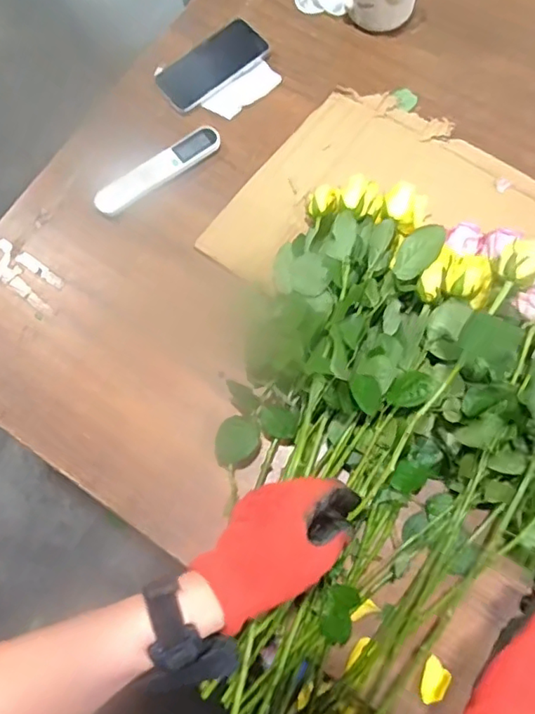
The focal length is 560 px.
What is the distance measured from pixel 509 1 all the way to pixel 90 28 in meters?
1.201

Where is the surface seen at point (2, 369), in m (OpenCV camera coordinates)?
(-0.309, 0.014, 0.650)

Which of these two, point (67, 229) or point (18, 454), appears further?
point (18, 454)

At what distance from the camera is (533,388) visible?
554 mm

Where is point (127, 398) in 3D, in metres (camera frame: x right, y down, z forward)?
(-0.160, 0.048, 0.637)

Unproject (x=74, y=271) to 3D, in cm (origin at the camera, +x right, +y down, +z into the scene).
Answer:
(-23.9, -10.6, 69.1)

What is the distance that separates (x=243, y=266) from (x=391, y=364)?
0.749 ft

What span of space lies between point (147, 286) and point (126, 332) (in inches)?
2.44

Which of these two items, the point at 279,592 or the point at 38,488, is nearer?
the point at 279,592

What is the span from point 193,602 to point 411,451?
0.277 metres

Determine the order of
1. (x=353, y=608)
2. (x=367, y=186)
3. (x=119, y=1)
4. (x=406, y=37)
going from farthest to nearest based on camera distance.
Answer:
1. (x=119, y=1)
2. (x=406, y=37)
3. (x=367, y=186)
4. (x=353, y=608)

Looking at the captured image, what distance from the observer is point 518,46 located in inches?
31.35

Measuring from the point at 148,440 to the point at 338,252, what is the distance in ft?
0.954

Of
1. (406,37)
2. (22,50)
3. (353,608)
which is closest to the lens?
(353,608)

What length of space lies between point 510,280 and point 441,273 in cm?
8.1

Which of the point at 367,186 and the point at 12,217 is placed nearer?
the point at 367,186

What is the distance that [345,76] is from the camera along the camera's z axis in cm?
77.2

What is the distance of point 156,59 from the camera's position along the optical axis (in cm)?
79.1

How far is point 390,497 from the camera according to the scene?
560 mm

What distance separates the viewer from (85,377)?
2.129 feet

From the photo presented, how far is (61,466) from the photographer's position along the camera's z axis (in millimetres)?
612

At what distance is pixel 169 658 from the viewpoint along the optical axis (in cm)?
37.1

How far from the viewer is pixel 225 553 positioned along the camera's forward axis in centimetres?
41.2
